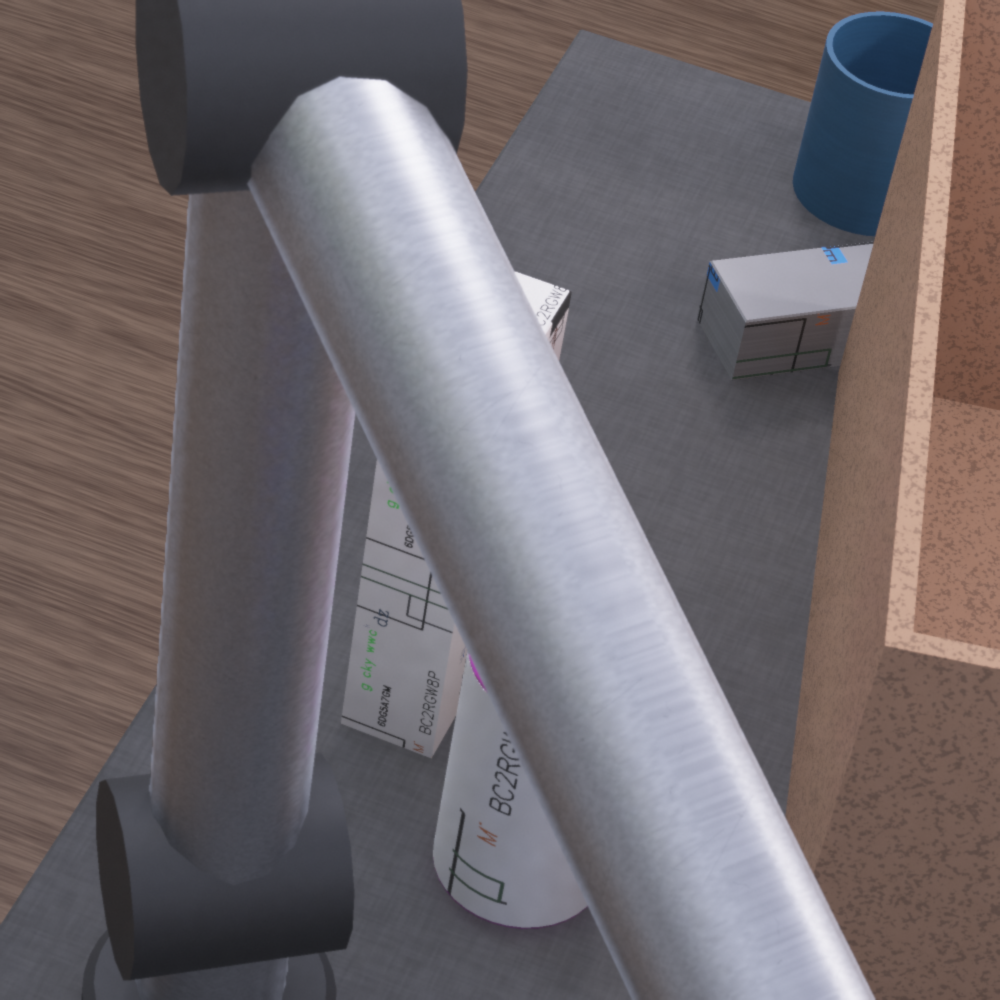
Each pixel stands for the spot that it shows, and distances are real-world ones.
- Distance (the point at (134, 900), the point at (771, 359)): 0.52 m
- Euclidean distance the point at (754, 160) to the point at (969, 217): 0.21 m
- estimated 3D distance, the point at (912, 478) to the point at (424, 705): 0.25 m
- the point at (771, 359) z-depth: 1.38 m
